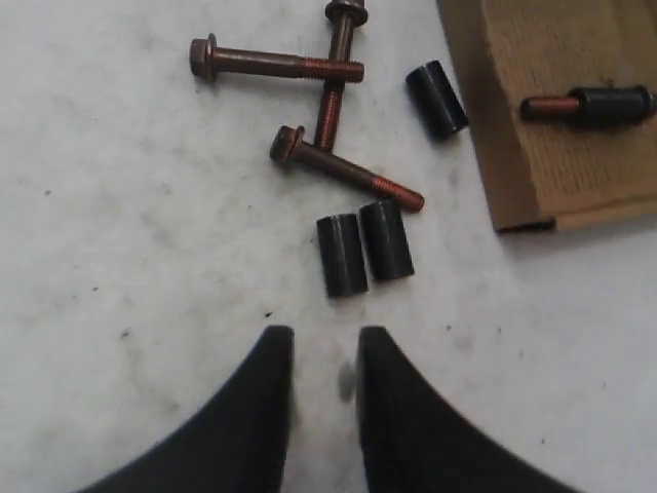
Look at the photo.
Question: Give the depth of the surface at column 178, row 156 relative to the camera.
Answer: 21.4cm

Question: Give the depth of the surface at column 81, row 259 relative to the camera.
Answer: 19.8cm

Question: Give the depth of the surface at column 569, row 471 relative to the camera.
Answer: 23.5cm

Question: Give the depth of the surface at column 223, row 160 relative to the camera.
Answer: 21.8cm

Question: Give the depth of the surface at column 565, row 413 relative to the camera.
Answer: 23.9cm

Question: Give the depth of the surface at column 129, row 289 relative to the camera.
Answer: 20.0cm

